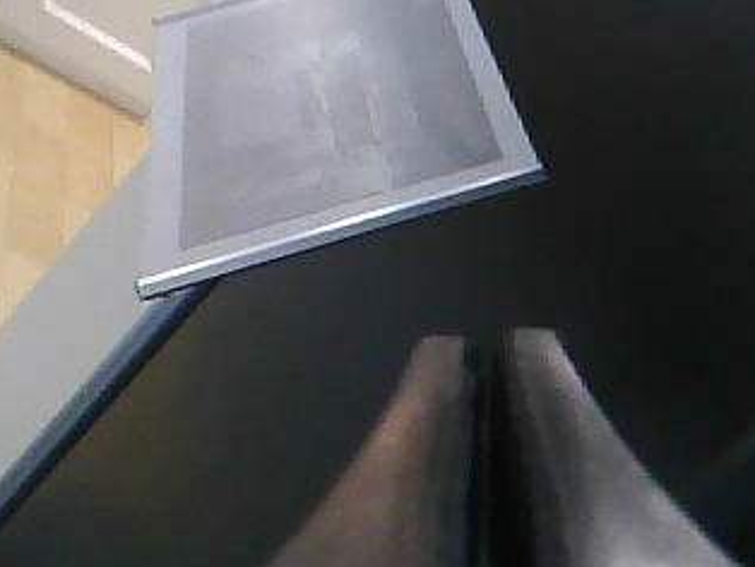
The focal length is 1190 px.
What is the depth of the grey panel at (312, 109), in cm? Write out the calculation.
Real size: about 20.6 cm
Edge pixels: (149, 160), (491, 55)
Size in the image = sqrt((491 - 149)^2 + (160 - 55)^2) = 358 px
Depth = focal length * real size / size in the image = 1190 * 20.6 / 358 = 68.5 cm
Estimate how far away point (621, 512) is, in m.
0.09
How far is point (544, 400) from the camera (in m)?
0.10
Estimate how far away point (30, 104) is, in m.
2.96
